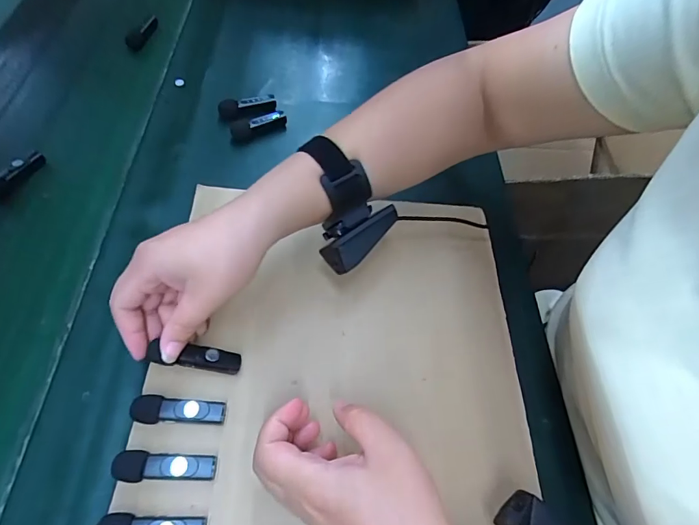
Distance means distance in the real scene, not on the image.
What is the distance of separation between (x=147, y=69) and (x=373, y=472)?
0.54 m

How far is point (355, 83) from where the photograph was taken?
21.55 inches

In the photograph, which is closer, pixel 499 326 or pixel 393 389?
pixel 393 389

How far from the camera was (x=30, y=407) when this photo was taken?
1.036 feet

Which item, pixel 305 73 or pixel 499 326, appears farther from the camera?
pixel 305 73

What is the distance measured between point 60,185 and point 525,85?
1.476 ft

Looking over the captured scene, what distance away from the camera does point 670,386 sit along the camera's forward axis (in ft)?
0.75

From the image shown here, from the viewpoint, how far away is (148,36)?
552 millimetres

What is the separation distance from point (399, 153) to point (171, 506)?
29.3cm

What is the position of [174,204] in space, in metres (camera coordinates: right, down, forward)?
(-0.173, -0.057, 0.412)

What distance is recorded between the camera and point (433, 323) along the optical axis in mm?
369

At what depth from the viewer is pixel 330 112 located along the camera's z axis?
1.773 ft

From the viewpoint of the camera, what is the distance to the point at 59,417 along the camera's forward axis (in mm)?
311

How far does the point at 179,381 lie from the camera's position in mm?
311

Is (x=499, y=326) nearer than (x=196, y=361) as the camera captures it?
No

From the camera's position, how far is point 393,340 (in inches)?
14.10

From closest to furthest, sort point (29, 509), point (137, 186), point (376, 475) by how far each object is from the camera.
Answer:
point (376, 475)
point (29, 509)
point (137, 186)

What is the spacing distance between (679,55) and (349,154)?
198 mm

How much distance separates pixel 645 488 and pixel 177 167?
0.46m

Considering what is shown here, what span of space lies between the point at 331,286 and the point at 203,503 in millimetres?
189

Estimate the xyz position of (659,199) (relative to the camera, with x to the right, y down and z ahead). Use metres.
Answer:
(0.177, -0.036, 0.238)

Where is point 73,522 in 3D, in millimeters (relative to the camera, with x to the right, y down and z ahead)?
(-182, 171, 275)

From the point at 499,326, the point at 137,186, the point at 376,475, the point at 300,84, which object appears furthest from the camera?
the point at 300,84
